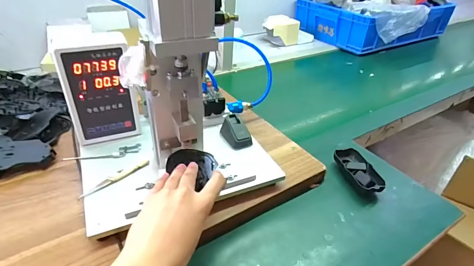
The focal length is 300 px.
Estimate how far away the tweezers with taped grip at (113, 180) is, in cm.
47.8
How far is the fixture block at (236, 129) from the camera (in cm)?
56.9
